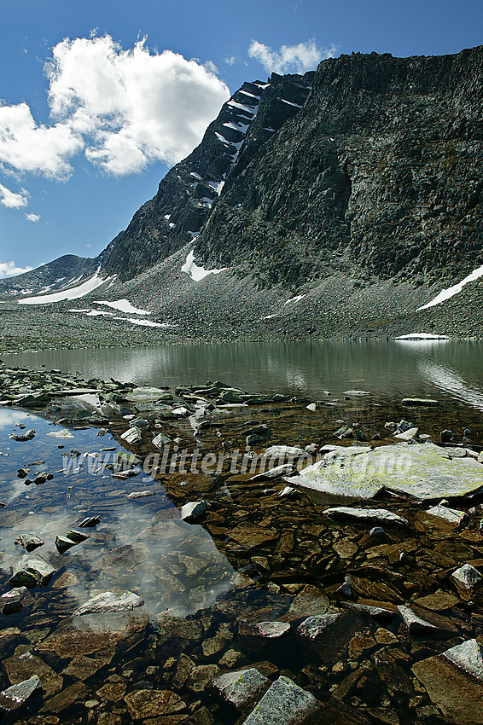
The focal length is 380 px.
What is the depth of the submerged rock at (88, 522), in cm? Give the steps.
Opposite edges: (78, 523), (100, 522)
Real size: about 32.4 cm
Apparent size = sqrt((100 - 78)^2 + (523 - 522)^2) = 22 px
Depth = focal length * real size / apparent size = 380 * 32.4 / 22 = 559.6 cm
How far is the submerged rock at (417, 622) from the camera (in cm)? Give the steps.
Opposite edges: (397, 606), (432, 631)
Real size: about 39.7 cm
Apparent size = sqrt((432 - 397)^2 + (631 - 606)^2) = 43 px
Depth = focal length * real size / apparent size = 380 * 39.7 / 43 = 350.8 cm
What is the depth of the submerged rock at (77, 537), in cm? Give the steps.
Opposite edges: (67, 531), (86, 539)
Real size: about 29.1 cm
Apparent size = sqrt((86 - 67)^2 + (539 - 531)^2) = 21 px
Depth = focal length * real size / apparent size = 380 * 29.1 / 21 = 526.6 cm
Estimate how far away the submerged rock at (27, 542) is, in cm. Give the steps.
Opposite edges: (19, 535), (40, 546)
Real size: about 32.2 cm
Apparent size = sqrt((40 - 19)^2 + (546 - 535)^2) = 24 px
Depth = focal length * real size / apparent size = 380 * 32.2 / 24 = 509.8 cm
